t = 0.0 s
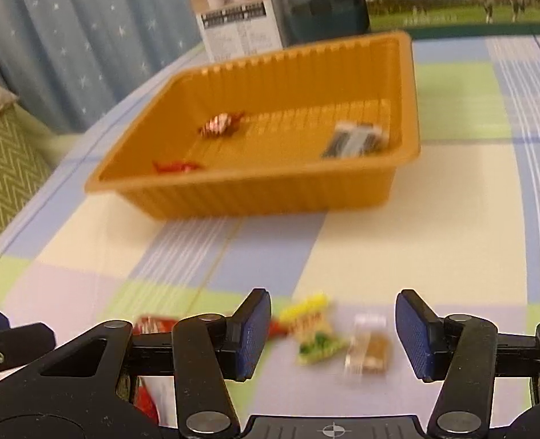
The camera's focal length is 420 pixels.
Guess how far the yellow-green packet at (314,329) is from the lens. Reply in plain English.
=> Depth: 24.2 cm.
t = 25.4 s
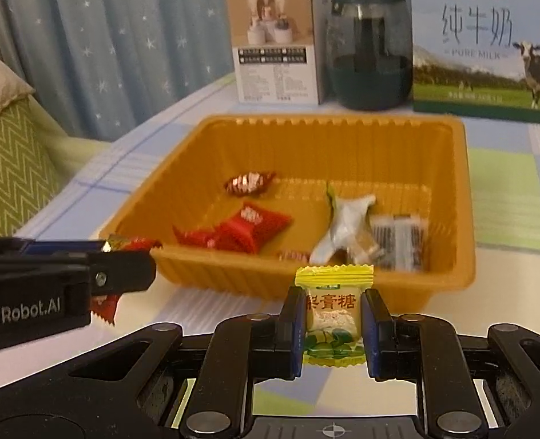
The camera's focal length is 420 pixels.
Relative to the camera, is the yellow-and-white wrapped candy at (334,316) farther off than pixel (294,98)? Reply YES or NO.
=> NO.
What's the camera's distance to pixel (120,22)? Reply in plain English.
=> Approximately 102.5 cm.
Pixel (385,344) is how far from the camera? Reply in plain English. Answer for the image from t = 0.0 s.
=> It's roughly 21.9 cm from the lens.
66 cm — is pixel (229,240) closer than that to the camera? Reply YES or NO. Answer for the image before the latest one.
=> YES.
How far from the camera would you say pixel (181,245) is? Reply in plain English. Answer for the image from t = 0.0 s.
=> Estimated at 35.6 cm.
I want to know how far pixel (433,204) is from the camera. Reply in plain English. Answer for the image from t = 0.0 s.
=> About 30.3 cm.
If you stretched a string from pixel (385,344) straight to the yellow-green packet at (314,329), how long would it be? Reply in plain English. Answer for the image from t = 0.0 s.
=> Close to 4.3 cm.
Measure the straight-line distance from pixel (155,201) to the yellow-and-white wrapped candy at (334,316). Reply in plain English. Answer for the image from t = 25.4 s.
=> Somewhere around 27.2 cm.
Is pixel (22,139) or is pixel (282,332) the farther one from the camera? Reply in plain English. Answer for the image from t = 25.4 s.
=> Probably pixel (22,139).
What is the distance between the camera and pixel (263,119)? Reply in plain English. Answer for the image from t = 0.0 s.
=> Roughly 46.8 cm.
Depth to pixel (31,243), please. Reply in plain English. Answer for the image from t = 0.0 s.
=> That's 44.1 cm.
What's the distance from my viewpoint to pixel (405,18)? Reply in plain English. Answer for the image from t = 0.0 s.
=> The depth is 53.1 cm.
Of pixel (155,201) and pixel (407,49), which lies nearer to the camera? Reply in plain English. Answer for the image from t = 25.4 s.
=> Pixel (155,201) is nearer.
